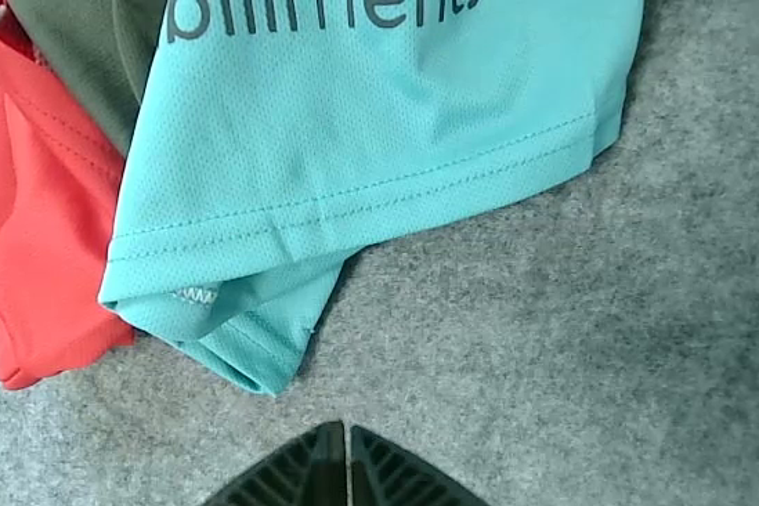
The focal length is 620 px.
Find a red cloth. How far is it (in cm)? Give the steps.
Location: (43, 172)
Endpoints: (32, 45), (51, 375)
Size in pixels = sqrt((51 - 32)**2 + (375 - 45)**2) = 331 px
Actual size ~ 10.1 cm
Distance from the camera = focal length * actual size / size in pixels = 620 * 10.1 / 331 = 18.9 cm
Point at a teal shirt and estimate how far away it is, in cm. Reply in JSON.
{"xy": [310, 132], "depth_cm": 16.7}
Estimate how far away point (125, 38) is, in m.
0.17
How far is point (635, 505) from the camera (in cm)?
20.0
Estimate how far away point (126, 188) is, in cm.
16.1
